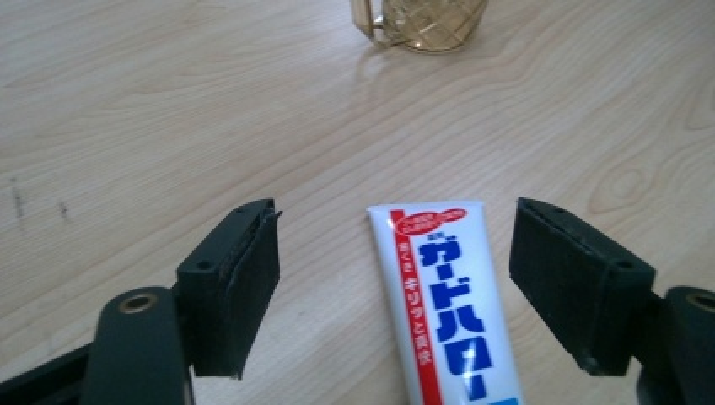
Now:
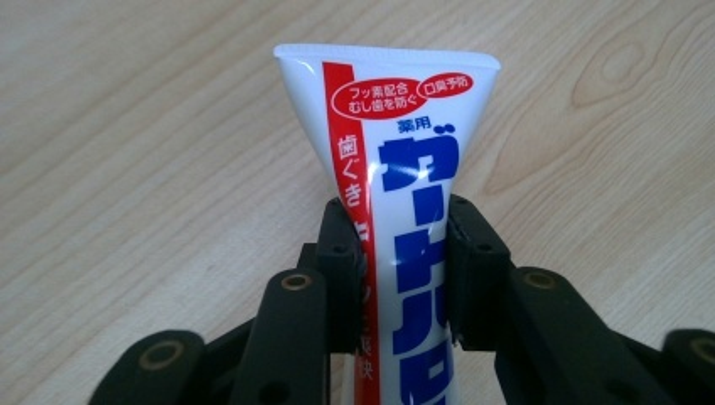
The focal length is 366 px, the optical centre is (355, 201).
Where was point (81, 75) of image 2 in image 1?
[226, 166]
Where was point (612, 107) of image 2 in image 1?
[624, 215]
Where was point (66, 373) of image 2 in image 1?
hidden
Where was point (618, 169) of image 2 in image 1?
hidden
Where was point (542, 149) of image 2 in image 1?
hidden
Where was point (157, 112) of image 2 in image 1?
[275, 194]
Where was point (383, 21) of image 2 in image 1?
[441, 145]
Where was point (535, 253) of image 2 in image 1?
hidden
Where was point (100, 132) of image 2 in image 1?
[232, 205]
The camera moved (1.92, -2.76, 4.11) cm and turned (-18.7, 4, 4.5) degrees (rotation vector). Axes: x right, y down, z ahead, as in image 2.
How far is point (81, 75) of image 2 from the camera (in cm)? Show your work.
Same point in image 1: (226, 166)
Lens distortion: small
With the camera's turn undone = (226, 166) rotated by (18.7, -4, -4.5) degrees = (176, 47)
Parallax in x = 176 − 81 = 95 px
Pixels from centre = 176 − 355 = -179 px
Depth = (focal length × move right − pixels from centre × move ahead) ÷ parallax = (366 × 1.92 − (-179) × 4.11) ÷ 95 = (702.72 − (-735.69)) ÷ 95 = 1438.41 ÷ 95 = 15.1 cm
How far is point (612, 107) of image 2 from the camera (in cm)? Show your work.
Same point in image 1: (624, 215)
Lens distortion: small
With the camera's turn undone = (624, 215) rotated by (18.7, -4, -4.5) degrees = (594, 74)
Parallax in y = 74 − 107 = -33 px
Pixels from centre = 74 − 201 = -127 px
Depth = (focal length × move down − pixels from centre × move ahead) ÷ parallax = (366 × (-2.76) − (-127) × 4.11) ÷ (-33) = (-1010.16 − (-521.97)) ÷ (-33) = -488.19 ÷ (-33) = 14.8 cm
